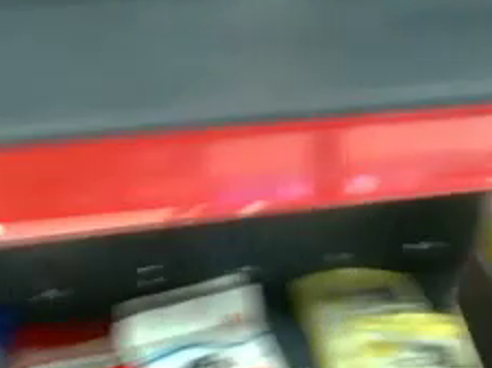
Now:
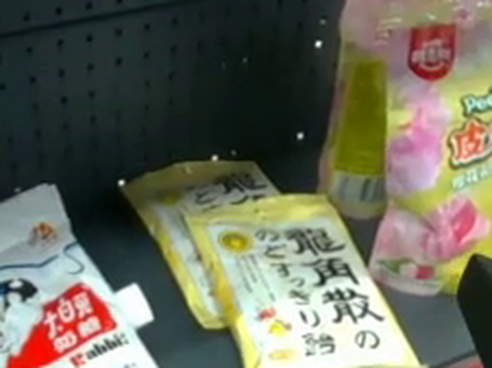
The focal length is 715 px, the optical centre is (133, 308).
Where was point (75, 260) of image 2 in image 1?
[256, 346]
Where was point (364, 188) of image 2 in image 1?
out of view
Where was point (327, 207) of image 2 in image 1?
[458, 330]
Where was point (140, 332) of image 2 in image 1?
out of view
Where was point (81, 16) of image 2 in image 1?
hidden
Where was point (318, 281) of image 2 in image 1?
out of view
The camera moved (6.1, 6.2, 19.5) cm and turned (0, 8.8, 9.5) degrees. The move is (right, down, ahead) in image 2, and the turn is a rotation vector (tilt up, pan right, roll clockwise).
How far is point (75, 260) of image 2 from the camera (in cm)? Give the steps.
Match in image 1: (256, 346)
Lens distortion: small
Without the rotation = (256, 346) rotated by (0, -8.8, -9.5) degrees = (150, 334)
Parallax in x = 150 - 75 = 75 px
Pixels from centre = 150 - 133 = 17 px
Depth = (focal length * move right - pixels from centre * move ahead) / parallax = (715 * 6.1 - 17 * 19.5) / 75 = (4361.5 - 331.5) / 75 = 4030 / 75 = 53.7 cm
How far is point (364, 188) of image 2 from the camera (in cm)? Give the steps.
Match in image 1: out of view, so can't triangulate
Depth by eye ~ 61.8 cm
